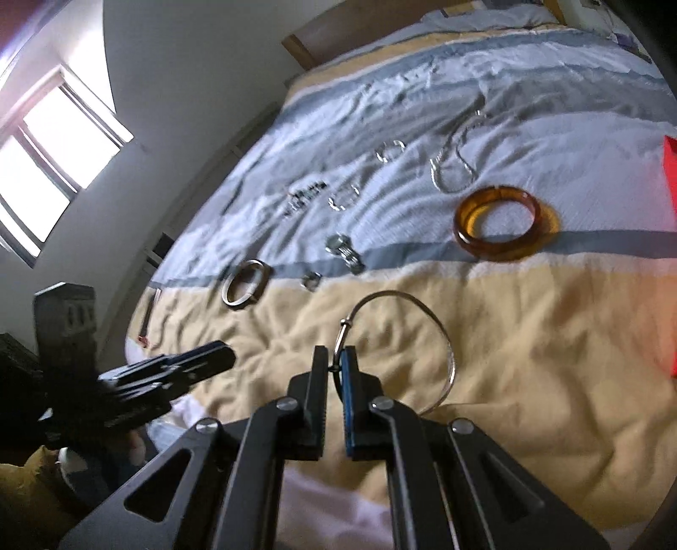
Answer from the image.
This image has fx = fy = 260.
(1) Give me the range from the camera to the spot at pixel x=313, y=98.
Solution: That's 102.2cm.
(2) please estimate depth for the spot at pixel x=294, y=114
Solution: Somewhere near 103.1cm.
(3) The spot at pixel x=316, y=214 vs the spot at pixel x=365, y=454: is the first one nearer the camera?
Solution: Nope
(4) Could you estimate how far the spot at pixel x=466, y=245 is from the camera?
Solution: Its depth is about 17.3cm.
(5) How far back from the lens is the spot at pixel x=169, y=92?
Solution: I'd say 107.3cm.
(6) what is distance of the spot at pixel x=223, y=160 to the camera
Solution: The depth is 149.2cm.
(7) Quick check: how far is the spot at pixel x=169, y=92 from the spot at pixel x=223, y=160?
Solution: Around 67.1cm.
